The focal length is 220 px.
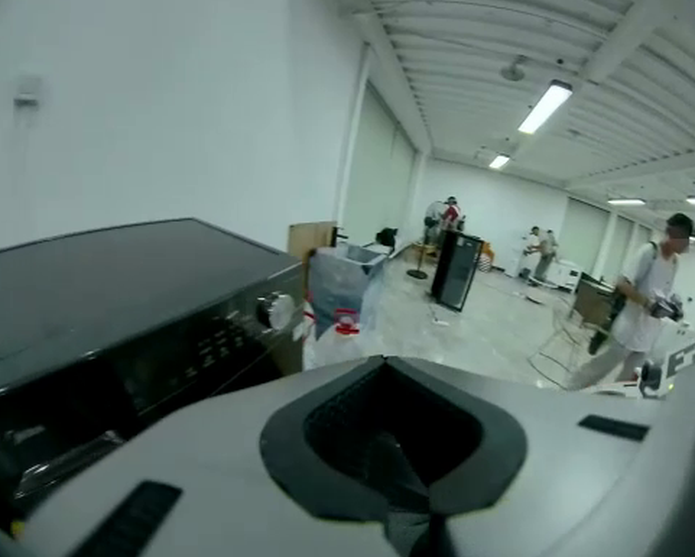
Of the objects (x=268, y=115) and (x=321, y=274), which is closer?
(x=268, y=115)

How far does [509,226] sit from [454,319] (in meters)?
3.983

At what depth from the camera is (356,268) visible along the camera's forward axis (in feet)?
5.212

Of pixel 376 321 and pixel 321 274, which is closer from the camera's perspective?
pixel 321 274

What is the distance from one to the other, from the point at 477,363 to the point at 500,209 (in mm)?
4747

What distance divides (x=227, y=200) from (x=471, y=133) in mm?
4512

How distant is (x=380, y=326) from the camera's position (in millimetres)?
2339

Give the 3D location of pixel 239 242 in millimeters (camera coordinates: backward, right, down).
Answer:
(-521, -271, -84)

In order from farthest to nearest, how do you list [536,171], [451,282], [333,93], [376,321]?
[536,171], [451,282], [376,321], [333,93]

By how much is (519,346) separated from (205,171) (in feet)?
10.561

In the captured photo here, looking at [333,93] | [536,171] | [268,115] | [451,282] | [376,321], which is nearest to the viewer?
[268,115]

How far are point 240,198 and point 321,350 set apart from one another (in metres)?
0.875

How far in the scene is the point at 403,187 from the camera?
4.731 meters

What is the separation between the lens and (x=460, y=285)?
9.021 ft

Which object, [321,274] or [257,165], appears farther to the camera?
[321,274]

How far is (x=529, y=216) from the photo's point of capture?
171.36 inches

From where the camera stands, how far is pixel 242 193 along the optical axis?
1.072 meters

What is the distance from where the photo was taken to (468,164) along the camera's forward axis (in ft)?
15.587

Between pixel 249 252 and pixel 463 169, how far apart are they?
20.306ft

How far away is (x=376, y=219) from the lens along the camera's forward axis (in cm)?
363.0

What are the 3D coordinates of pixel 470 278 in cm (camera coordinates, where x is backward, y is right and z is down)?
(-264.5, 163.7, 3.1)

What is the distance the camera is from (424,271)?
14.313ft

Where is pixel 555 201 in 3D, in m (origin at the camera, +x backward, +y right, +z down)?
(-3.929, 5.394, -1.884)
